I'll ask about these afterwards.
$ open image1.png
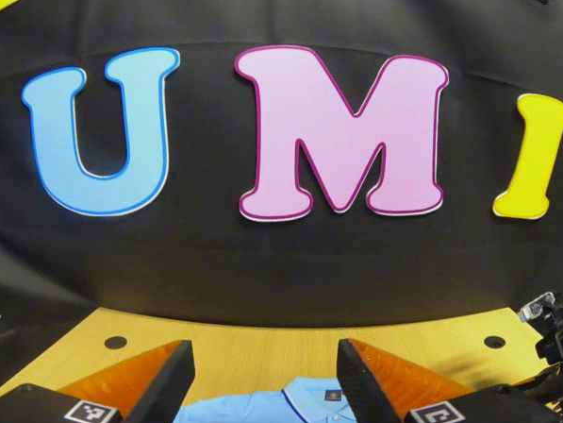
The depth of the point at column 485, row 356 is 0.450 m.
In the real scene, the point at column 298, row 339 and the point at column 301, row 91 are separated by 0.544 m, point to point.
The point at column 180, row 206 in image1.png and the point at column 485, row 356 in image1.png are 0.693 m apart.
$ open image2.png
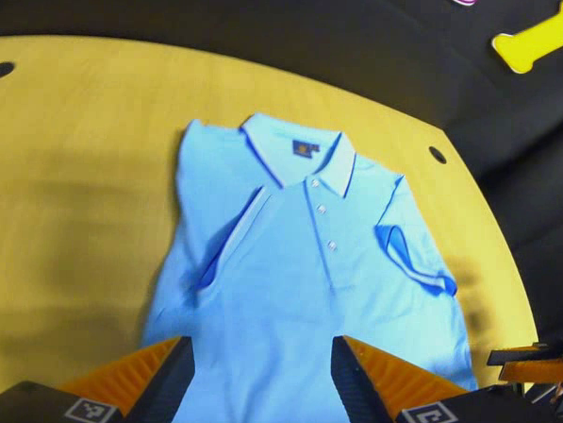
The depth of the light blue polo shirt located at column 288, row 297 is 0.264 m.
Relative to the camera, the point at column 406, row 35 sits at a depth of 0.394 m.
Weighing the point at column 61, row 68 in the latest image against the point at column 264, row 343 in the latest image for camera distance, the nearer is the point at column 264, row 343 in the latest image.
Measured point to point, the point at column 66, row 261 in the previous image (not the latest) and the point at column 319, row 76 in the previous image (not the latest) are 0.654 m apart.
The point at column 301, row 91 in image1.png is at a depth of 0.423 m.
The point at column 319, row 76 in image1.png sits 0.416 m from the camera.
